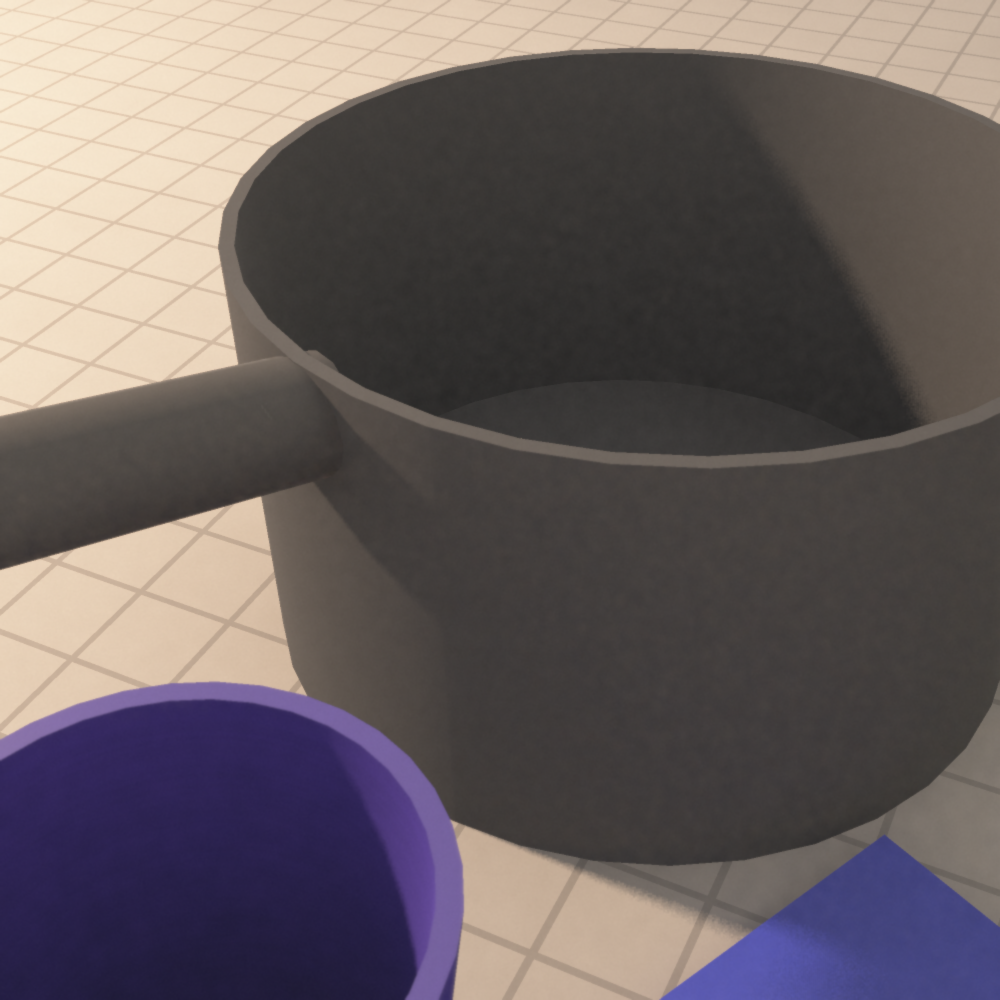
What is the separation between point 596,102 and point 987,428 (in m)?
0.162

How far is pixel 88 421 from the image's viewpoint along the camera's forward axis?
214 millimetres

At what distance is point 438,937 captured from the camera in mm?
149

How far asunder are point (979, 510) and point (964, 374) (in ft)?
0.351

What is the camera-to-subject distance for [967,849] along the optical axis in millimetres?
277

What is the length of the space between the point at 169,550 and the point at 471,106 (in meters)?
0.128

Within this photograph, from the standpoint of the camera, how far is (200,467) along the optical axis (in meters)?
0.223

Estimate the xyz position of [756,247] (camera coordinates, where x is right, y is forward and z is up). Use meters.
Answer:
(0.065, 0.368, 0.064)

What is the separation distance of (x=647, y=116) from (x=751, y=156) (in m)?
0.027

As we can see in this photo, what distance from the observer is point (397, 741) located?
27.9 cm

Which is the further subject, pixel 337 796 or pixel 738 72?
pixel 738 72

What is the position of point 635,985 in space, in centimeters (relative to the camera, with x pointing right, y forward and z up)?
(2.4, 25.4, -8.5)

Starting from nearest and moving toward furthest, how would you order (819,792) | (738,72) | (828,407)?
(819,792), (738,72), (828,407)

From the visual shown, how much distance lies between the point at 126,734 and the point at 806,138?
0.776 ft

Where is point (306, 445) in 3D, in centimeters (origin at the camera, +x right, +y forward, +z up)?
(-3.1, 23.5, 0.9)

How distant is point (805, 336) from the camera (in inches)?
14.74

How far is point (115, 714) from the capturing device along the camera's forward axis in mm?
175

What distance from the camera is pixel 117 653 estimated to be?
1.055ft

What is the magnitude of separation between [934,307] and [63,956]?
0.800ft

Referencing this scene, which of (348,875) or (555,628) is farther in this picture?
(555,628)

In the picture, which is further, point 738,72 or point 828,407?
point 828,407

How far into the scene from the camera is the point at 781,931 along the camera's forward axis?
10.02 inches

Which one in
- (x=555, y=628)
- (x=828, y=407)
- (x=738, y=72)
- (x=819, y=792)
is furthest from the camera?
(x=828, y=407)
